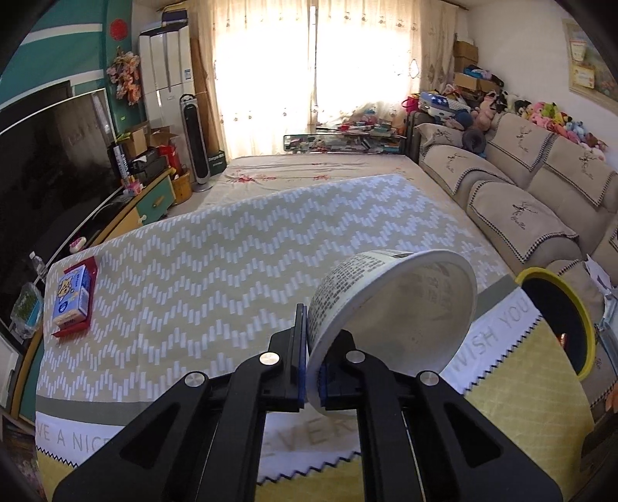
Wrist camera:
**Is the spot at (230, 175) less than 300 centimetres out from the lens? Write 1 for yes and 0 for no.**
1

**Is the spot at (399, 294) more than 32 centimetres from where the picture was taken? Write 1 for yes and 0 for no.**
0

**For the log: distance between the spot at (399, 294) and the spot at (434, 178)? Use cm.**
Approx. 199.9 centimetres.

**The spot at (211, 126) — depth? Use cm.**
Approx. 220.8 centimetres.

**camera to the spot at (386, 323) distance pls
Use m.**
Approx. 0.130 metres.

